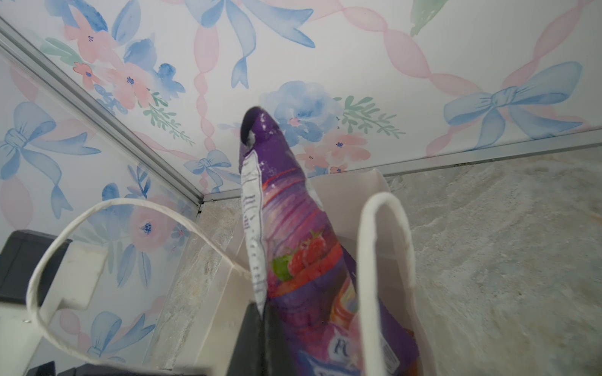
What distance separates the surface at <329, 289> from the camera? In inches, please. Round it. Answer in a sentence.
It's 4 inches away.
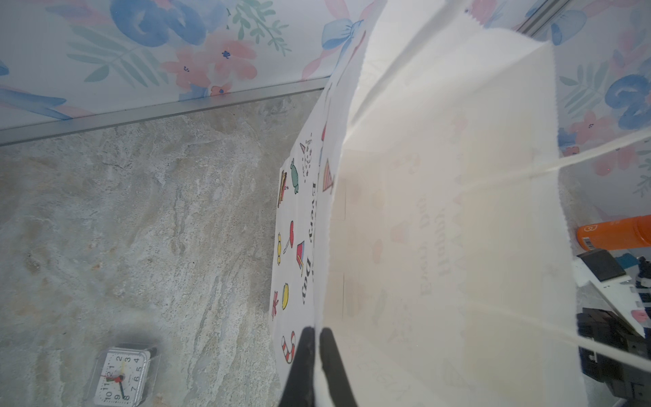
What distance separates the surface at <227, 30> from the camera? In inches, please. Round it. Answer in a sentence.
It's 13 inches away.
